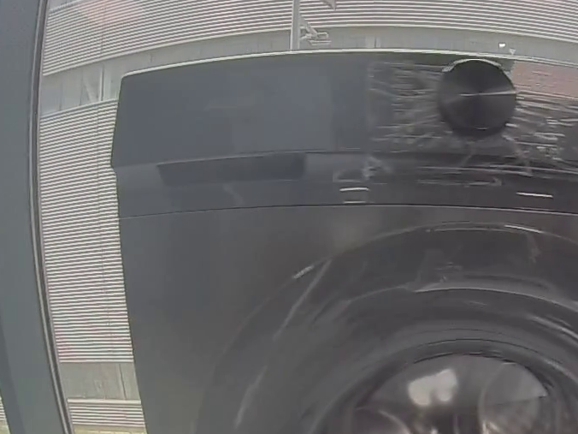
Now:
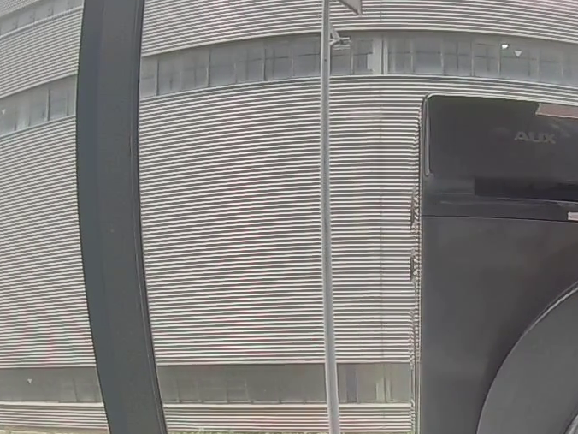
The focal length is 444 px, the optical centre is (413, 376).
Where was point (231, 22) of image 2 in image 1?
[124, 18]
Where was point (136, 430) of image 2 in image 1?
[35, 432]
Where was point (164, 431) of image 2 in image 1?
[69, 432]
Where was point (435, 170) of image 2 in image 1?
[120, 157]
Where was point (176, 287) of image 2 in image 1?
[73, 290]
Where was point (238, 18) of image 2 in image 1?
[130, 13]
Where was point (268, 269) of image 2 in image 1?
hidden
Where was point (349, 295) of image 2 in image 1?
hidden
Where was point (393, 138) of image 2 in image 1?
hidden
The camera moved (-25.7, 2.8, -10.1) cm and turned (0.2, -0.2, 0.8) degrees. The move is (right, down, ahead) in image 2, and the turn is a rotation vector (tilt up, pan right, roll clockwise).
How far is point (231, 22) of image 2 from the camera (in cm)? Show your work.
Match in image 1: (124, 18)
Lens distortion: too large to triangulate
Depth by eye ≈ 88.4 cm
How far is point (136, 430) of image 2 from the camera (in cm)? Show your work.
Match in image 1: (35, 432)
Lens distortion: too large to triangulate
Depth by eye ≈ 106.1 cm
